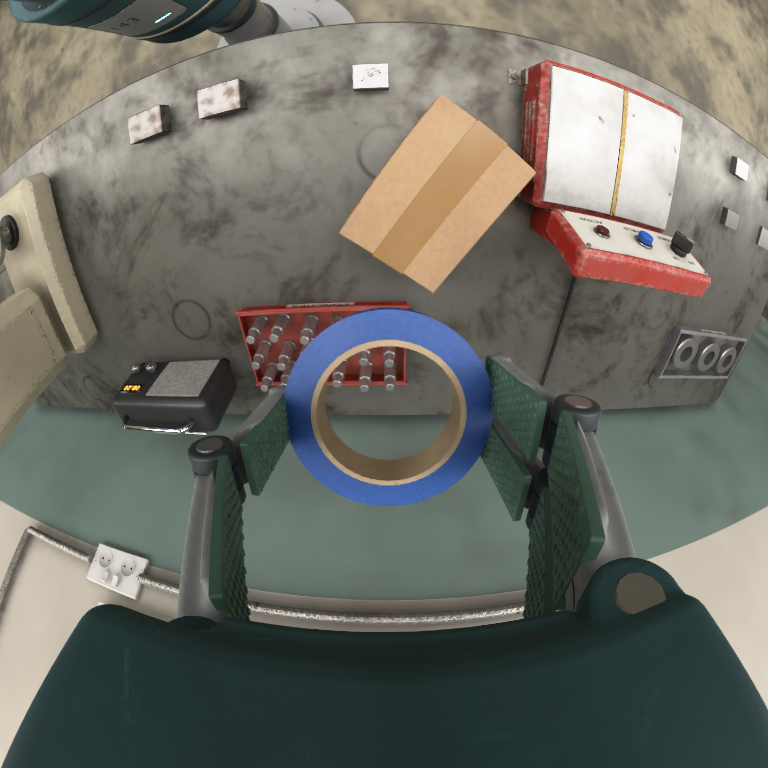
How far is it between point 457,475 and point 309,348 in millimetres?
107

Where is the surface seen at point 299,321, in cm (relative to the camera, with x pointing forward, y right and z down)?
(59.2, -15.3, -11.4)

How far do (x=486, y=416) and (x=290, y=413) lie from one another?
10.5 cm

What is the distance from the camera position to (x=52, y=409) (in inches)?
30.55

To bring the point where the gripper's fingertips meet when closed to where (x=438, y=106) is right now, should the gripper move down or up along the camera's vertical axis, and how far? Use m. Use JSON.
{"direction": "up", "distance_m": 0.333}

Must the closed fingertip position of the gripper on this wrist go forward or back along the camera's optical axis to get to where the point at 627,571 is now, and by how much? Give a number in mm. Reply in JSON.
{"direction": "back", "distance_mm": 133}

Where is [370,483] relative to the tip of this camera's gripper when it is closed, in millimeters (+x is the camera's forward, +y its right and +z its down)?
(11, -10, 38)

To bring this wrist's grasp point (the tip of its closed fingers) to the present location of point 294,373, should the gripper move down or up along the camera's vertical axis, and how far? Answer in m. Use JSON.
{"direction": "up", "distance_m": 0.024}

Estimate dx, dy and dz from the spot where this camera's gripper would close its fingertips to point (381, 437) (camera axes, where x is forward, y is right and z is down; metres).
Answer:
(0.539, -0.008, 0.096)

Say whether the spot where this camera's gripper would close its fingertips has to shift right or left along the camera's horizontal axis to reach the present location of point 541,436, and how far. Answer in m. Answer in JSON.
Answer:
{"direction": "right", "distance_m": 0.064}

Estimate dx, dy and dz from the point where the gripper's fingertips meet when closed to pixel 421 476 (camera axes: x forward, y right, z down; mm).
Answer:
(9, 18, 33)

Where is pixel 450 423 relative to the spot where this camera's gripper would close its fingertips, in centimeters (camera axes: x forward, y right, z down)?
(2.0, 3.6, 0.5)

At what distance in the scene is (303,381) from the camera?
0.170 meters

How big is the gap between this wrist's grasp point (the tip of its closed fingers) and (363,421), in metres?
0.582

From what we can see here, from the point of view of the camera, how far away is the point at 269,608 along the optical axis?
1.348 ft

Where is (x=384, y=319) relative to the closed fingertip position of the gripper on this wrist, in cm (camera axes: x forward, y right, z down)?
(-1.4, -0.2, -5.0)

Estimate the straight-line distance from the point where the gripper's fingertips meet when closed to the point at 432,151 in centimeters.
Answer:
32.9

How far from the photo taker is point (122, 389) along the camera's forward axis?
55.2cm

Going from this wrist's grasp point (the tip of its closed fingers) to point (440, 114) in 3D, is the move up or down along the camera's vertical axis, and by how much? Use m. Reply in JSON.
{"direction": "up", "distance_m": 0.325}

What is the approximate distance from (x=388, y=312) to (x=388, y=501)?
0.107 m
